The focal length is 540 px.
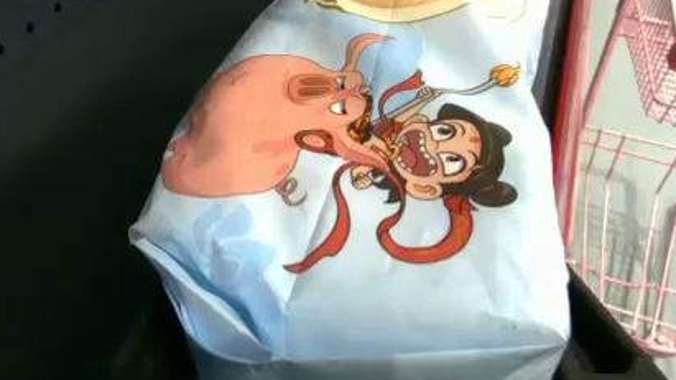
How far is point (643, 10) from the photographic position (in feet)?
3.216

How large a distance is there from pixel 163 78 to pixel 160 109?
1.11 inches

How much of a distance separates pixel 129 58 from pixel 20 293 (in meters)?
0.164

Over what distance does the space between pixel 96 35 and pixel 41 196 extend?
0.128m

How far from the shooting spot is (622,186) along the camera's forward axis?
1.540m

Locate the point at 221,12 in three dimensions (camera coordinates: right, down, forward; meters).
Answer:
(-0.080, -0.121, 0.377)

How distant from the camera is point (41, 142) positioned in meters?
0.275

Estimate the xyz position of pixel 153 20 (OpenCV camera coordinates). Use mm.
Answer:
(-121, -110, 358)

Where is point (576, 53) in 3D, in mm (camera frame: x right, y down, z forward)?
(143, -82, 335)

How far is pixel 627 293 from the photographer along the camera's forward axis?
132.8 cm

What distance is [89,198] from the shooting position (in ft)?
0.847

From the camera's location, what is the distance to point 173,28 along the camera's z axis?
357 millimetres

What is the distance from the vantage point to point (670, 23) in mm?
838

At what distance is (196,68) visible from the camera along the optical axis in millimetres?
335

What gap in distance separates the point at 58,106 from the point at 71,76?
0.025 metres

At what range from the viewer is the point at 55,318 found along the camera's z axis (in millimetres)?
216
